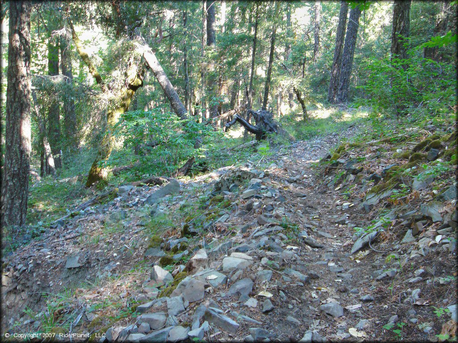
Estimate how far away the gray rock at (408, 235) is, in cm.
337.9
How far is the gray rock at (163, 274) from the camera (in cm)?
383.4
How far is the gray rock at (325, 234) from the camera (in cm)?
427.7
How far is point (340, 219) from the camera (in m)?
4.648
